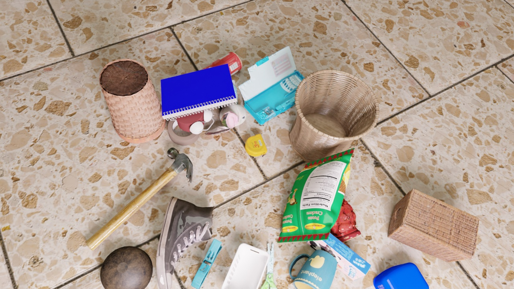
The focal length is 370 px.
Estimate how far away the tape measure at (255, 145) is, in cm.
108.5
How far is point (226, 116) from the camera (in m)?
1.069
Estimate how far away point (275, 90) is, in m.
1.138
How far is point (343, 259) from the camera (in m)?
0.914
